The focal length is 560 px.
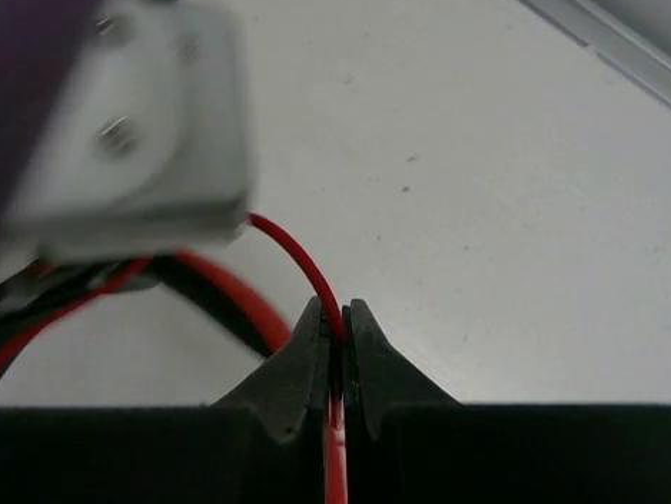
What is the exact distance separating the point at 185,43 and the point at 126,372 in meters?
0.398

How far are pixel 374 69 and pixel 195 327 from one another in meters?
0.264

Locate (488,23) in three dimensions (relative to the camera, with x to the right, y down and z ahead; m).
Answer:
(0.138, -0.206, 0.493)

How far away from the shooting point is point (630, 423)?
0.110ft

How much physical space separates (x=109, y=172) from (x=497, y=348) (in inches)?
16.34

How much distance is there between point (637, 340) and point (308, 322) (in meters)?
0.429

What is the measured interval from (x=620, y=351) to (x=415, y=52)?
0.306 m

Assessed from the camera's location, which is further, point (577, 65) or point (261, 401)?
point (577, 65)

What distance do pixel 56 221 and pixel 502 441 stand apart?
0.081m

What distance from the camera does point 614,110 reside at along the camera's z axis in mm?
487

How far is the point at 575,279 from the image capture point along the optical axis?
0.466 meters

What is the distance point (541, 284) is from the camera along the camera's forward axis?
1.525ft

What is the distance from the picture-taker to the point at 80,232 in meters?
0.094

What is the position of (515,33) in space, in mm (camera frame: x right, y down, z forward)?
(162, -196, 492)

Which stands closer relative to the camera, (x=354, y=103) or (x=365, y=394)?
(x=365, y=394)

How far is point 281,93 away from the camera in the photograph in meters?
0.478

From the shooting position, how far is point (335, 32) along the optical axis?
487 mm

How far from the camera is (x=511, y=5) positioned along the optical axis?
0.496 m

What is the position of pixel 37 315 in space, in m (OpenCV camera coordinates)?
(-0.108, 0.023, 0.206)

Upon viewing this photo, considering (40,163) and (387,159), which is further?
(387,159)

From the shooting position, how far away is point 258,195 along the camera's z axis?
0.466 meters
